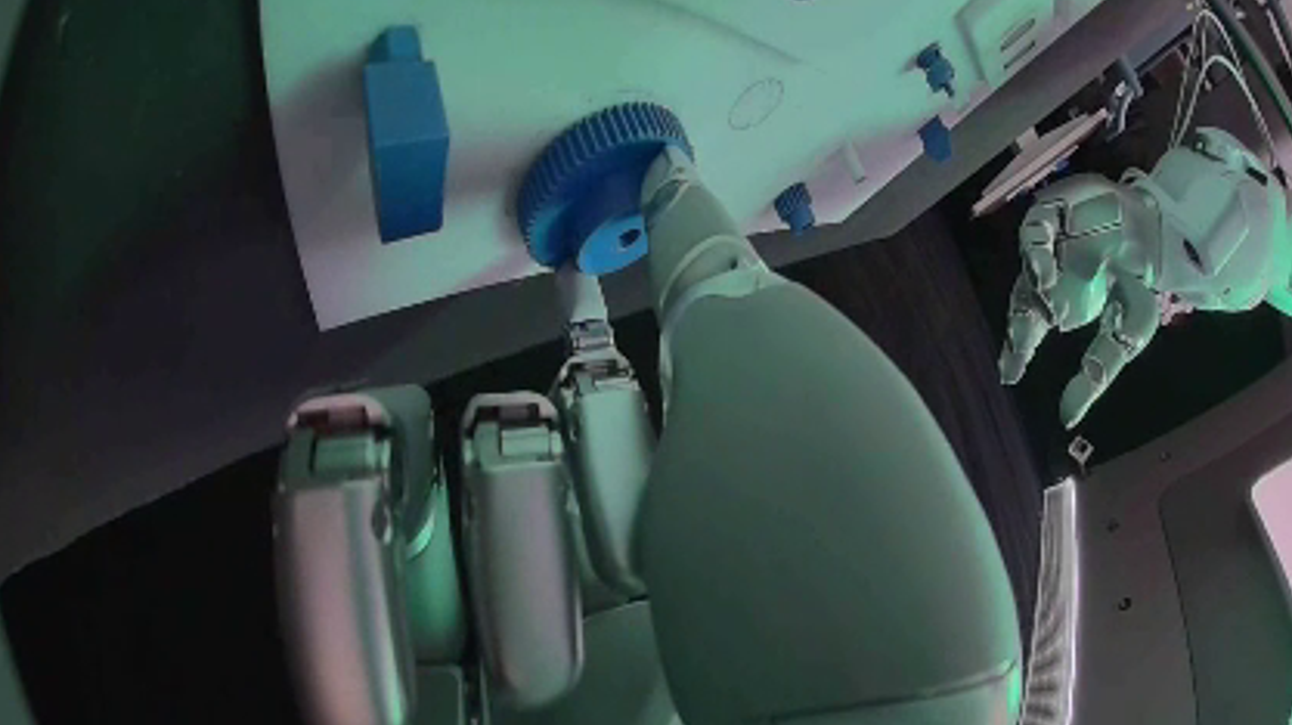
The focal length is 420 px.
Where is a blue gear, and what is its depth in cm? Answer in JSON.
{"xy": [580, 199], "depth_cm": 11.2}
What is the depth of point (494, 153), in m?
0.095
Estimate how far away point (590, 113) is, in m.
0.102
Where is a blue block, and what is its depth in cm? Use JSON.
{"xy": [401, 91], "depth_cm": 5.2}
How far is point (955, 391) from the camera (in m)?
1.395
